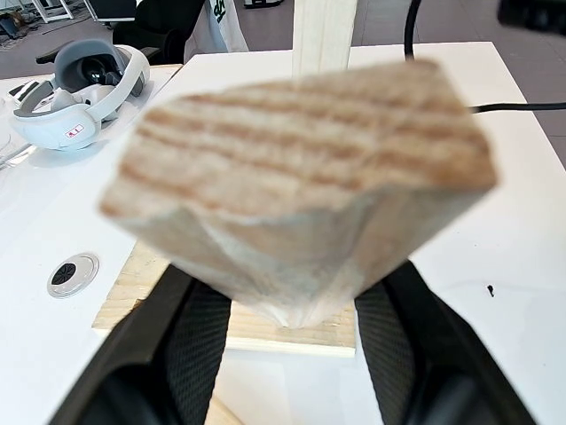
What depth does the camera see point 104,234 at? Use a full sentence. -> Point 104,234 is at a depth of 357 mm.
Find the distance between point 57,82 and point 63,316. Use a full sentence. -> A string stretched from point 57,82 to point 63,316 would measure 535 mm.
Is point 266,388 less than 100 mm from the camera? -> no
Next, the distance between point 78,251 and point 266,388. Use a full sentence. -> Measured point to point, point 78,251 and point 266,388 are 293 mm apart.
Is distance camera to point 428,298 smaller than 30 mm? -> no
